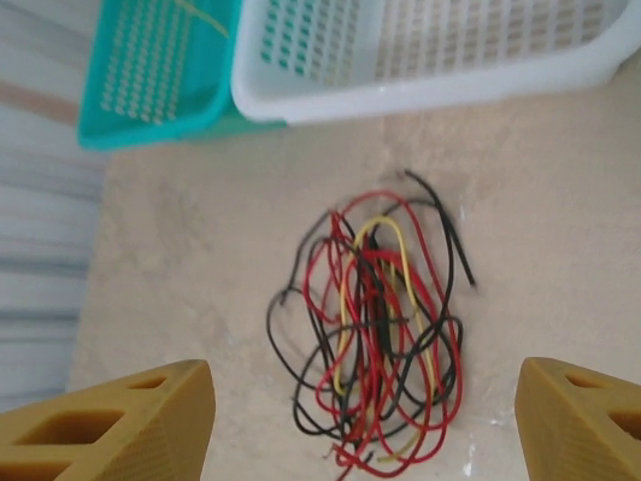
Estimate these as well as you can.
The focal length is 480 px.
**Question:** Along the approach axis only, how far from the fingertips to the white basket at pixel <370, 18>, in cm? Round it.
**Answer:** 35

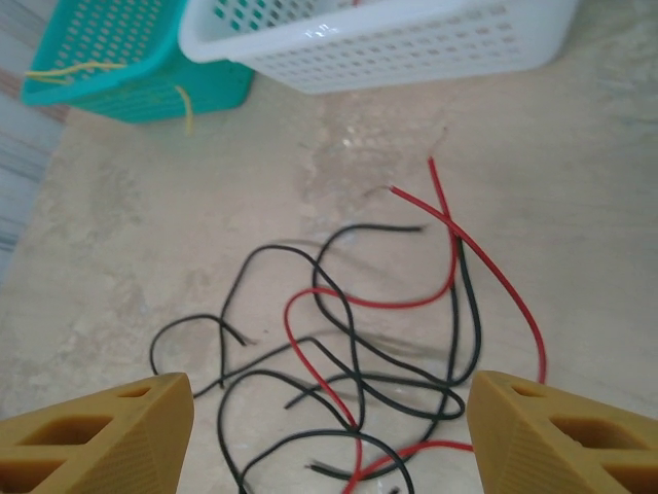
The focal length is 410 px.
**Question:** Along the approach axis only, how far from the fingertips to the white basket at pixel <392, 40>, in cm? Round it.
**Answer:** 18

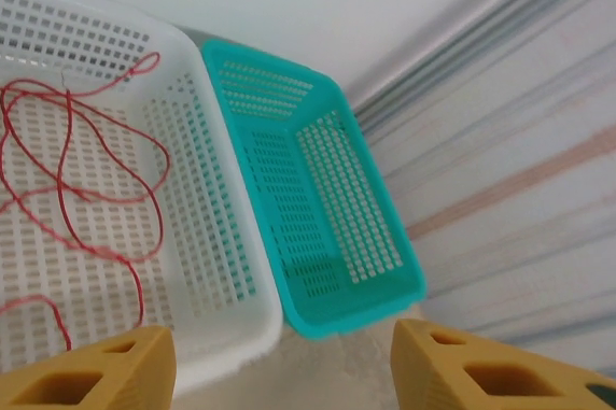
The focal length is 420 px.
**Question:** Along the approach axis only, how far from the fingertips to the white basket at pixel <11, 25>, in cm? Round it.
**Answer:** 32

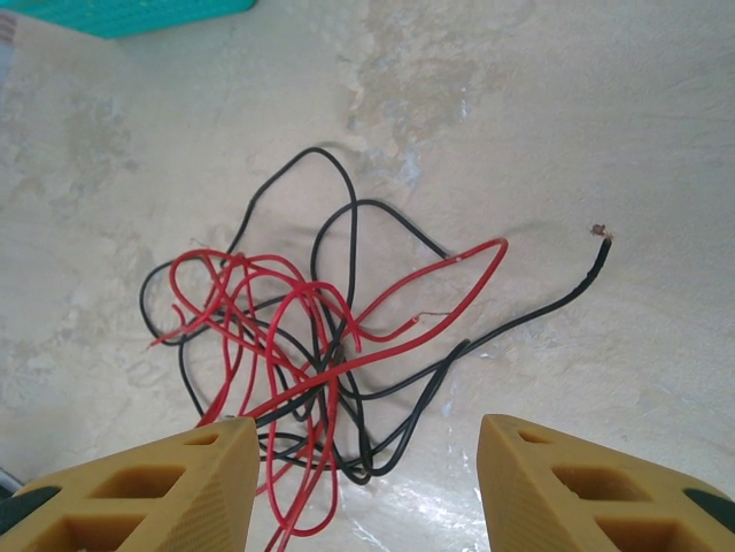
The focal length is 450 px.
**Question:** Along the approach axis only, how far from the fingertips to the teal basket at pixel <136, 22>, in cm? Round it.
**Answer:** 35

